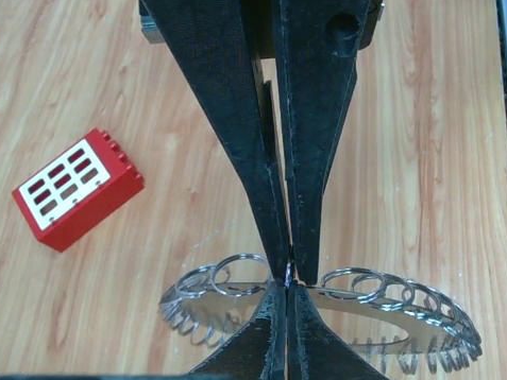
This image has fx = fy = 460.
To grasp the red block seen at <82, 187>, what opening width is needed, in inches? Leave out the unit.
2.7

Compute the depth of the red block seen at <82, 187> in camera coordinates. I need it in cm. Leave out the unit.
39.1

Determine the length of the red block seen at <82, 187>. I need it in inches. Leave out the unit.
3.9

